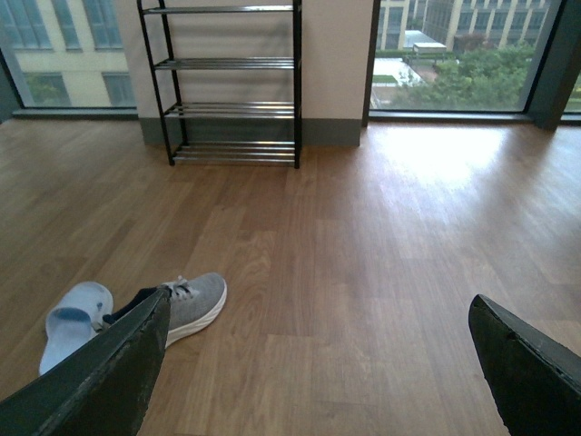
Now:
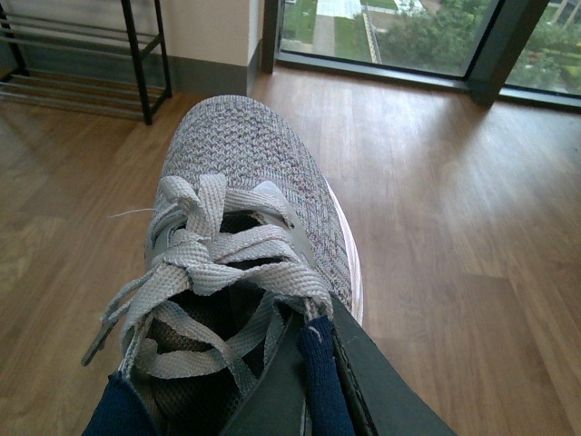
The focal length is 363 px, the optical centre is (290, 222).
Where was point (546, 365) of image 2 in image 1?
out of view
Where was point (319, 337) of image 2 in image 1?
on the gripper
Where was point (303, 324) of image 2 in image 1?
on the gripper
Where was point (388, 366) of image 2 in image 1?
on the gripper
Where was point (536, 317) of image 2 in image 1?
out of view
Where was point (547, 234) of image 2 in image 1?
out of view
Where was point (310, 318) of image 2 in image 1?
on the gripper
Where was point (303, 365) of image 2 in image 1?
on the gripper
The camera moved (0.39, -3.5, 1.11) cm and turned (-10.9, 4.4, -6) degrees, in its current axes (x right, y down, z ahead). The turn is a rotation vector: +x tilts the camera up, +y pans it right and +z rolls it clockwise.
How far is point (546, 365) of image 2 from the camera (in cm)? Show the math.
Same point in image 1: out of view, so can't triangulate
Estimated depth ≈ 66.1 cm
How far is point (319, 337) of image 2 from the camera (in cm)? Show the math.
Same point in image 1: it moves with the camera, so can't triangulate
Estimated depth ≈ 7.3 cm
